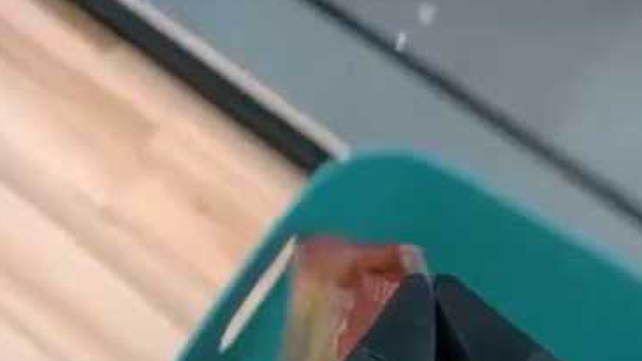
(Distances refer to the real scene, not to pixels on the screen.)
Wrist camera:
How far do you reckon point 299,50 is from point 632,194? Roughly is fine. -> 1019 millimeters
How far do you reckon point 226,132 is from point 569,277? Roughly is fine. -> 253 millimeters
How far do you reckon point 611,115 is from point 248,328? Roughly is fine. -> 1691 millimeters
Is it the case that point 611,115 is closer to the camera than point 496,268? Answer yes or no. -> no
